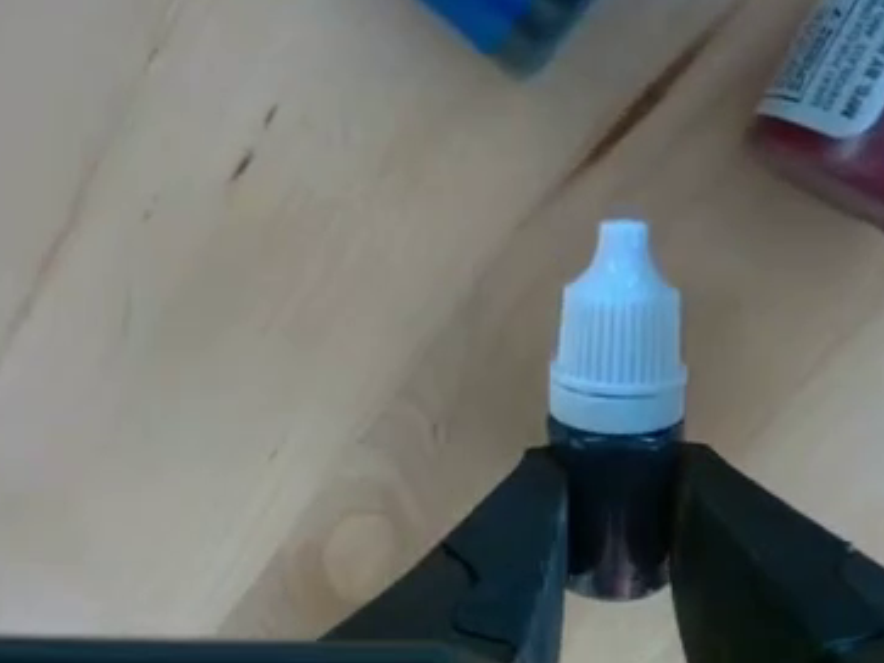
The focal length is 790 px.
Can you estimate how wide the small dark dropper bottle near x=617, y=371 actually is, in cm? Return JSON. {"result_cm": 1.6}
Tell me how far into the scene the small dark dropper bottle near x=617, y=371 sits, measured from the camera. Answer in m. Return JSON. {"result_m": 0.094}
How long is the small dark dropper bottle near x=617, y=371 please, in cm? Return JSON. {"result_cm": 4.7}
